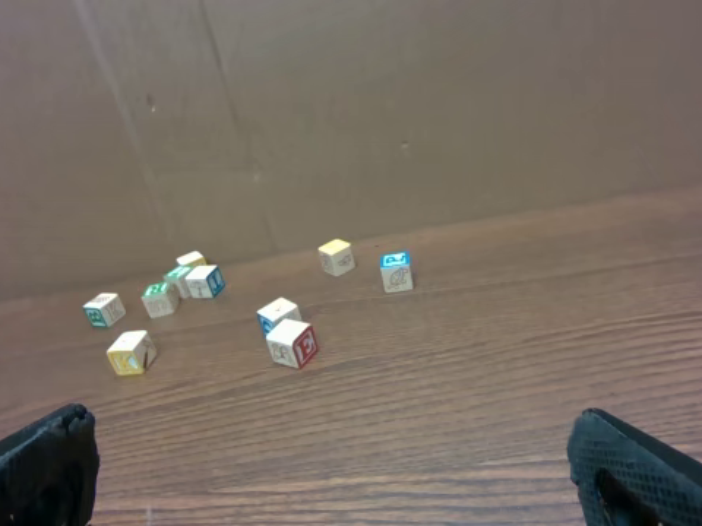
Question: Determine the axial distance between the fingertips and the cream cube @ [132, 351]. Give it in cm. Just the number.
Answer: 30.2

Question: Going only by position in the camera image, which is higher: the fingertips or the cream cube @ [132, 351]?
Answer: the cream cube @ [132, 351]

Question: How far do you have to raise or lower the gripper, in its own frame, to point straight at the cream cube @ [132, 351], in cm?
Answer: down by 19.5

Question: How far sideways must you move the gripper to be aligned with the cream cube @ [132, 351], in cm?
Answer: left by 20.5

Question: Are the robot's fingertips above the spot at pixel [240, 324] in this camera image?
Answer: no

